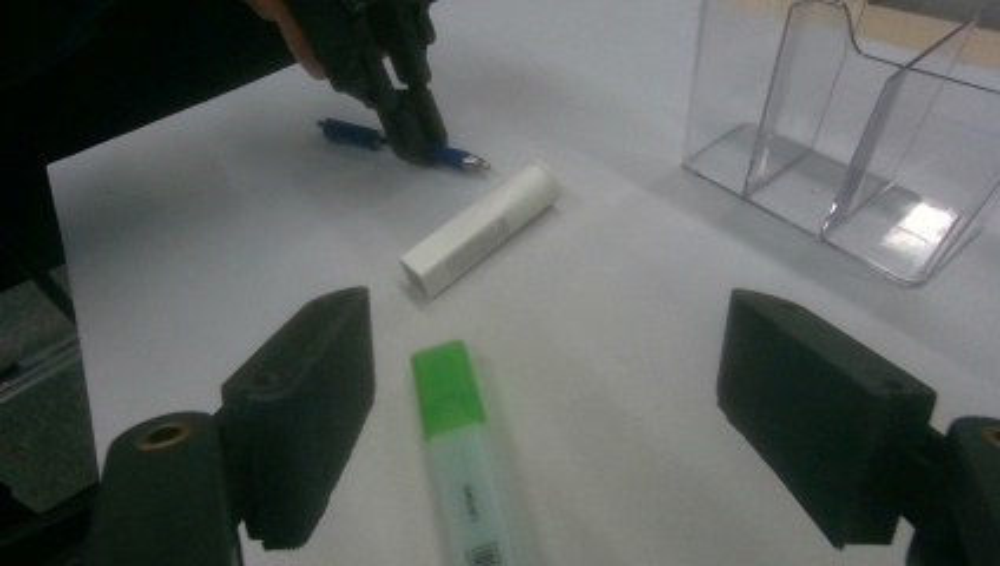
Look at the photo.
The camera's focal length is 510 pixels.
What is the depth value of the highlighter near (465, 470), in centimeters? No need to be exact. Somewhere near 18 centimeters.
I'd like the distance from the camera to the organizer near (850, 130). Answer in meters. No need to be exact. 0.20 meters or so.
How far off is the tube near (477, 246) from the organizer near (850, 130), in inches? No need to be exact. Estimated: 6 inches.
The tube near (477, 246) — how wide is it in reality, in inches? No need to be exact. Probably around 1 inch.
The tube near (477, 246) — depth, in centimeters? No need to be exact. Approximately 25 centimeters.
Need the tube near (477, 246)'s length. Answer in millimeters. 91 millimeters, roughly.
